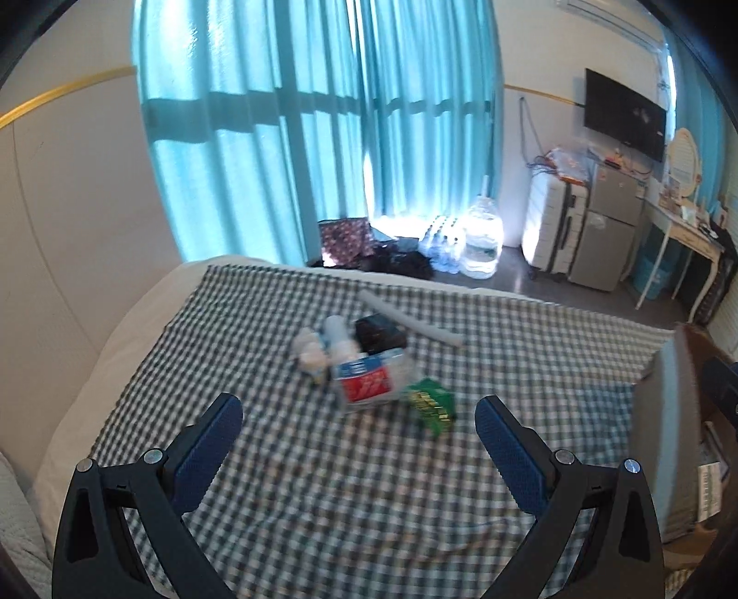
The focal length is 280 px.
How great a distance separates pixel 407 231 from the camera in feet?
6.135

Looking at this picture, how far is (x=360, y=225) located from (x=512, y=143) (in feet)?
3.738

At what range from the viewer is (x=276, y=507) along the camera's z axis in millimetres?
248

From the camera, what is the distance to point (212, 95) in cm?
58.0

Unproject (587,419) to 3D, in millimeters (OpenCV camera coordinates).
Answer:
(301, 136, 263)

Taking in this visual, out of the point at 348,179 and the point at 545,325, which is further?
the point at 348,179

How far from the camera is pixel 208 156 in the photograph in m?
0.667

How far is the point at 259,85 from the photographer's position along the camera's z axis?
718mm

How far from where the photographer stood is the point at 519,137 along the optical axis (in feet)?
4.266

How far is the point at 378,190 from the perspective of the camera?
6.329 feet

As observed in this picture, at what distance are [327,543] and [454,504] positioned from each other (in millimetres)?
135

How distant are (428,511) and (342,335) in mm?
250

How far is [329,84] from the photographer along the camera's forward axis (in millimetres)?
1146

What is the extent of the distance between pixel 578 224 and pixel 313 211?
1.453 metres

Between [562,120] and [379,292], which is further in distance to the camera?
[562,120]

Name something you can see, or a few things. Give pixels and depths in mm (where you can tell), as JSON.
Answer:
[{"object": "white bed", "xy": [116, 332], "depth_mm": 448}, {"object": "green packet", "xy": [431, 406], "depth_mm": 287}, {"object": "pale tube", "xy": [409, 320], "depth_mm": 422}, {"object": "open cardboard box", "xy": [678, 415]}, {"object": "checked cloth", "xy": [323, 484], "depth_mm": 269}, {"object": "red-and-white pack", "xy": [367, 380], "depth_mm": 304}]

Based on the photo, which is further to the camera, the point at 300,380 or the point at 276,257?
the point at 276,257

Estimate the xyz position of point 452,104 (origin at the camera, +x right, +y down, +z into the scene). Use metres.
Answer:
(0.612, -1.370, 1.384)
